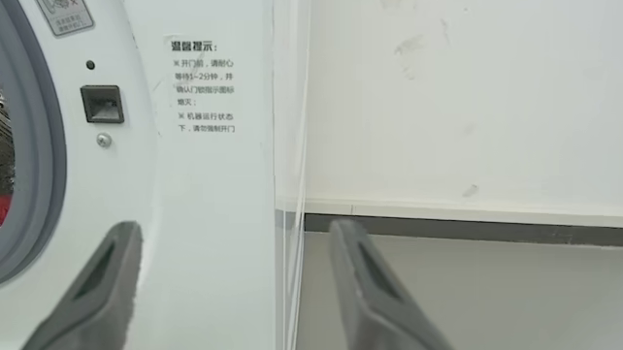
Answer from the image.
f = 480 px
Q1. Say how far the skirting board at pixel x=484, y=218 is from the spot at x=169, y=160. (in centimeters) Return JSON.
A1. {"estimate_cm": 80}

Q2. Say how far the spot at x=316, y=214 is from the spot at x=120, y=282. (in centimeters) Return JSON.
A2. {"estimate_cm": 90}

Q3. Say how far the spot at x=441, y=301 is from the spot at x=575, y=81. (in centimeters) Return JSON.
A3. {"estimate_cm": 41}

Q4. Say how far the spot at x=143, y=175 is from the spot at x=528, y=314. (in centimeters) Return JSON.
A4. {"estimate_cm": 73}

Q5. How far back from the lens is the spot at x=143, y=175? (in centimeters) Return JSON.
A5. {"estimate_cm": 28}

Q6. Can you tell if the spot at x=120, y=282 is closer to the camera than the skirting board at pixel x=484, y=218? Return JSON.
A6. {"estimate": true}

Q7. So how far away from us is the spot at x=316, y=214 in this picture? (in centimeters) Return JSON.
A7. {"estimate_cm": 98}

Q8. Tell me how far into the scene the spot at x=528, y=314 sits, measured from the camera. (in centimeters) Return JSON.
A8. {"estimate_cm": 81}

